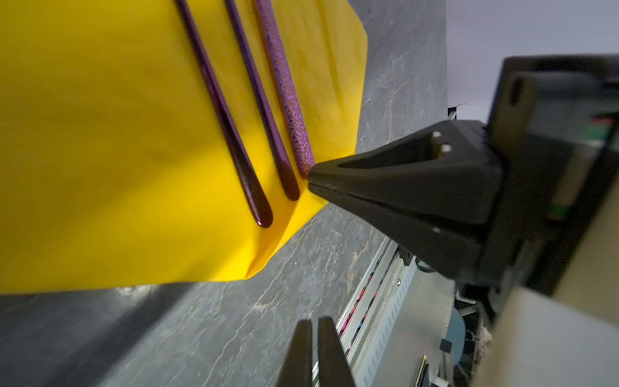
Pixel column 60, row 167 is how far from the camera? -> Somewhere near 7.4 cm.
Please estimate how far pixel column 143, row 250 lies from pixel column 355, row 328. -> ~21.8 cm
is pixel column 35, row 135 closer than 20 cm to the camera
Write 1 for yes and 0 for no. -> 1
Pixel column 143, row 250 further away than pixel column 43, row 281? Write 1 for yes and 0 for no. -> 1
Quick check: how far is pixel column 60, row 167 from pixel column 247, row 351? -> Around 12.2 cm, point to point.
